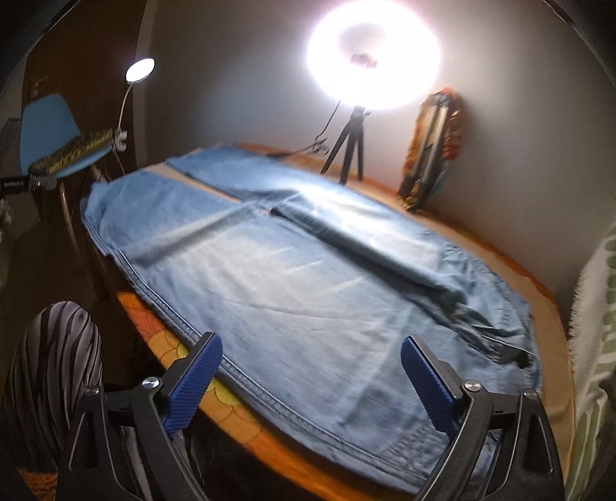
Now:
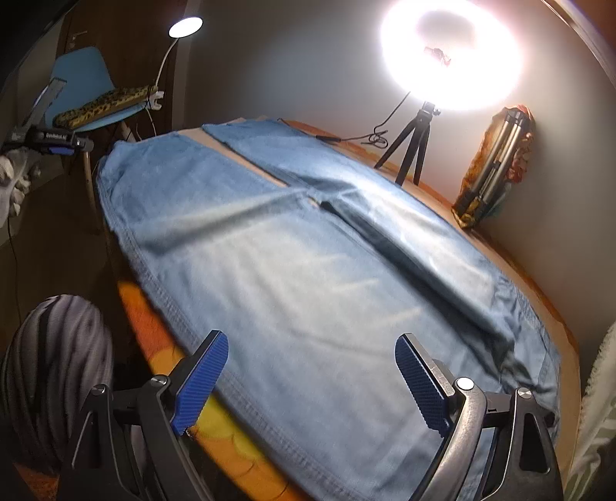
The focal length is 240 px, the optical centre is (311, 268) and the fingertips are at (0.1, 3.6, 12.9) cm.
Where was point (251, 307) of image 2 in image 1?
[220, 292]
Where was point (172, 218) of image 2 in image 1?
[153, 238]
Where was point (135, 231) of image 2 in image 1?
[125, 251]
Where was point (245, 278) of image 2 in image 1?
[213, 273]
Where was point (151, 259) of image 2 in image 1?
[141, 270]
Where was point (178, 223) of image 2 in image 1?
[159, 240]
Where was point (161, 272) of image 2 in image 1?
[150, 278]
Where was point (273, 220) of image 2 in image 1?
[232, 229]
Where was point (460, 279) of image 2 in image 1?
[403, 251]
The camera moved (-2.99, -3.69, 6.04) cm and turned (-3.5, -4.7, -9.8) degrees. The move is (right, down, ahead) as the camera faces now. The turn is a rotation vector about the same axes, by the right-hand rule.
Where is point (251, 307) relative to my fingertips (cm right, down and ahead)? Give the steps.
Same point in image 1: (220, 292)
Lens distortion: small
With the camera's turn undone = (220, 292) rotated by (3.5, 4.7, 9.8) degrees = (241, 263)
Parallax in y = 263 - 307 = -44 px
Pixels from centre = 263 - 268 = -5 px
Depth = (focal length * move down - pixels from centre * move ahead) / parallax = (240 * (-3.69) - (-5) * 6.04) / (-44) = (-885.6 - (-30.2)) / (-44) = -855.4 / (-44) = 19.4 cm
Right of the camera ~ -5.0 cm
Down from the camera ~ 3.3 cm
Offset = (right, down, depth) - fingertips = (-5.0, 3.3, 19.4) - (0.1, 3.6, 12.9) = (-5.1, -0.3, 6.5) cm
Between the fingers? no
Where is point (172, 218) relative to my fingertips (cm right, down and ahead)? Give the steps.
Same point in image 1: (153, 238)
Lens distortion: too large to triangulate
Estimated depth ~ 21.0 cm
Right of the camera ~ -14.1 cm
Down from the camera ~ -5.1 cm
Offset = (right, down, depth) - fingertips = (-14.1, -5.1, 21.0) - (0.1, 3.6, 12.9) = (-14.2, -8.7, 8.1) cm
Between the fingers? no
